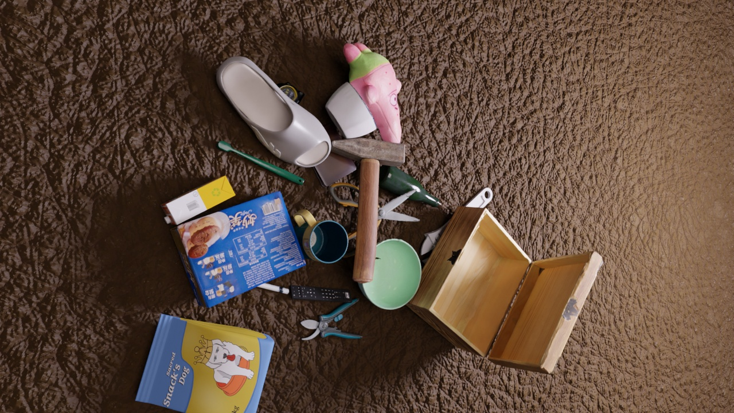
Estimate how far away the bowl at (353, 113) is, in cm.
109.1
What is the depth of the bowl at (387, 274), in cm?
114.6
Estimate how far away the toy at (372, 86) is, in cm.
112.4
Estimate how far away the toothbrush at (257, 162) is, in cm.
104.1
